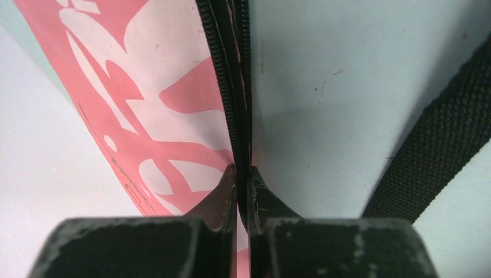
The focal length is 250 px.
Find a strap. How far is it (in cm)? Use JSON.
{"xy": [446, 139], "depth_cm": 7.8}
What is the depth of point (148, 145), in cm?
20.4
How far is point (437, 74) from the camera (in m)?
0.070
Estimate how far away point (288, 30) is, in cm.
9.0
